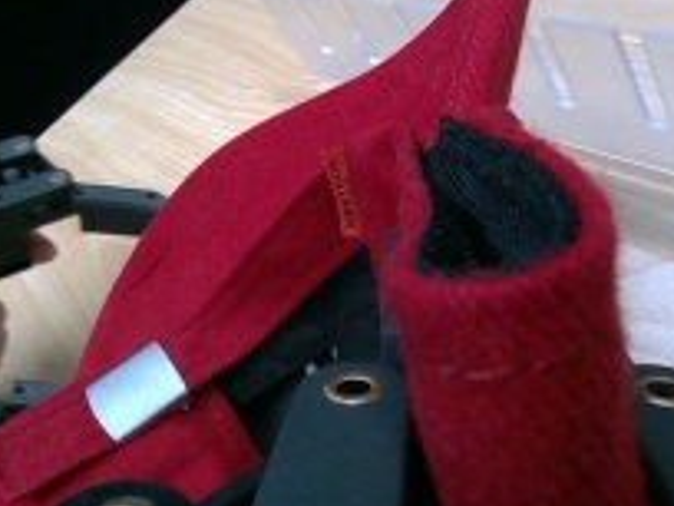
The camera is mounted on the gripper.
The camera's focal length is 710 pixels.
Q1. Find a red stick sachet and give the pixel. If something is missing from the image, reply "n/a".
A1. n/a

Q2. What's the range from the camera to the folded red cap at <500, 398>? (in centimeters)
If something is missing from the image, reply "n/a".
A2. 5.7cm.

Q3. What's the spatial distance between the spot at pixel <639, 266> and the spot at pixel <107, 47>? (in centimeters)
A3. 71.1cm.

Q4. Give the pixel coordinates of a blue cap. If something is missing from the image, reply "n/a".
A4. n/a

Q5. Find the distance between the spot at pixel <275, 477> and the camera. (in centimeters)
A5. 6.7cm.

